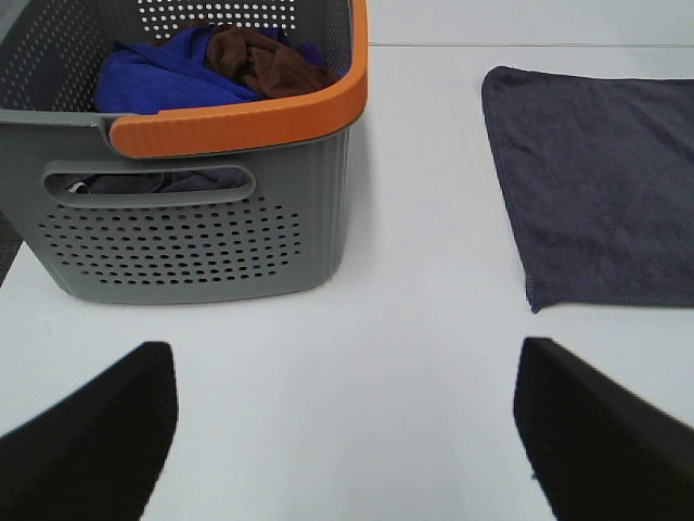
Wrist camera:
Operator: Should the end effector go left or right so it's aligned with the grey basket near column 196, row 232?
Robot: Left
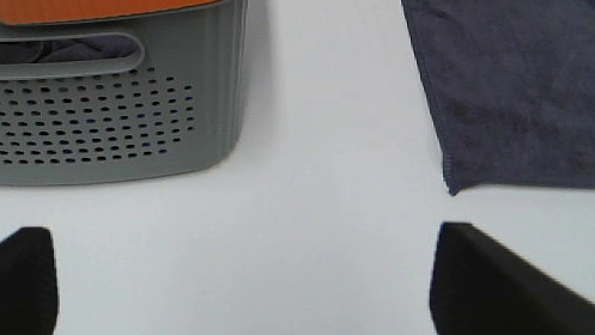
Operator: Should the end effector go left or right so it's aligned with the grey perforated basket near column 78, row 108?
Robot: Left
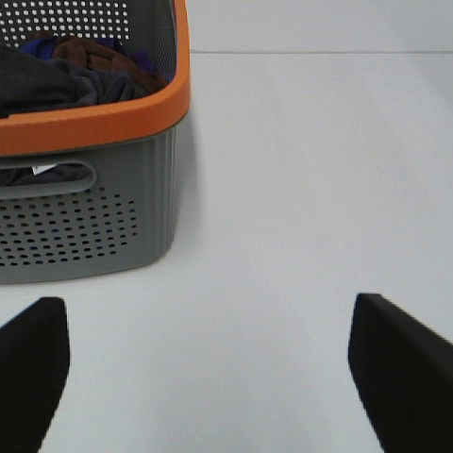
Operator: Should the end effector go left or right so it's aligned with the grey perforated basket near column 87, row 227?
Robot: Left
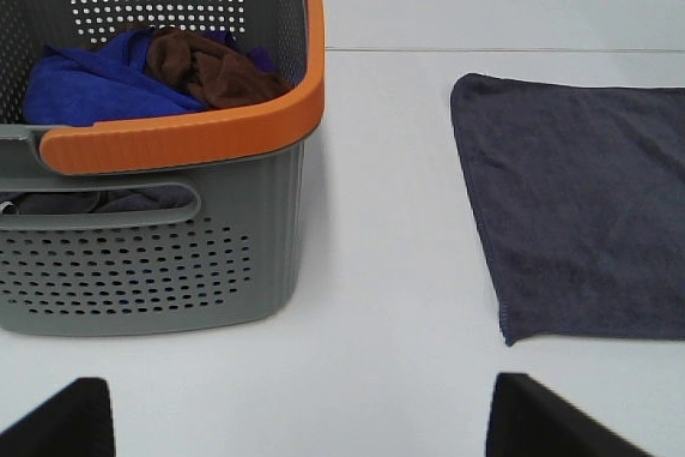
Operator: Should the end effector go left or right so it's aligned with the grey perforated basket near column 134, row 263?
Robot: Left
